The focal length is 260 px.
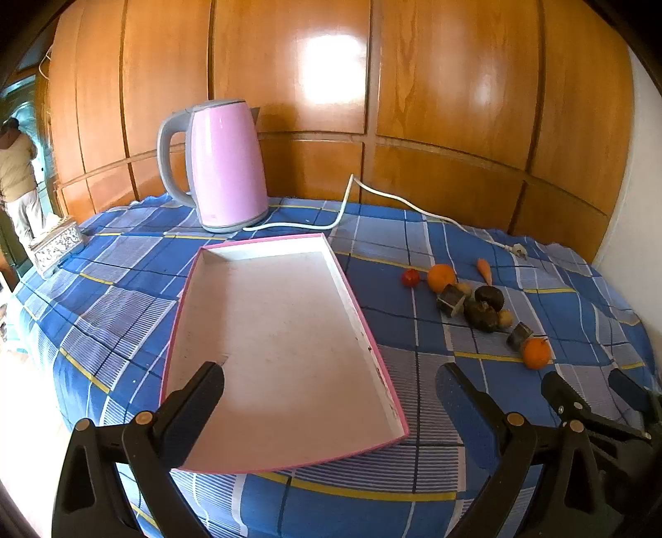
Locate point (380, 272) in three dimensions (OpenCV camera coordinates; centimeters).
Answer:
(7.4, -2.3, 36.2)

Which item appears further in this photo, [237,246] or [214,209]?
[214,209]

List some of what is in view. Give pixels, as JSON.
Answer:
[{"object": "pink tray", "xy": [385, 364]}]

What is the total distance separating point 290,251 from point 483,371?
1.000 ft

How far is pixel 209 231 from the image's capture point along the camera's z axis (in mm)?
438

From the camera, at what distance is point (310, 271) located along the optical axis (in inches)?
13.53

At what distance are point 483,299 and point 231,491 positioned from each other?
35.1 cm

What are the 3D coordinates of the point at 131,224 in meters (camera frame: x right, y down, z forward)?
(-0.528, -0.172, 0.514)

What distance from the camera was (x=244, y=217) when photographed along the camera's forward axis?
43.2 cm

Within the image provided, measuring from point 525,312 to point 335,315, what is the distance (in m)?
0.297

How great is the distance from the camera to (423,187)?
51.0 cm

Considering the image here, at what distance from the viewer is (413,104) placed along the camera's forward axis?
398 millimetres

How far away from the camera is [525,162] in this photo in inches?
15.78

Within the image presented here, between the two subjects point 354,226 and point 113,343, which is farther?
point 354,226

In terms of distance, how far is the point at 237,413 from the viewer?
0.618ft

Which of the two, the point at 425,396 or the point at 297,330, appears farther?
the point at 297,330

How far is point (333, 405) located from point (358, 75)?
56.7 cm

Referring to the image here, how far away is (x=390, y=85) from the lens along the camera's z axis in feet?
1.255
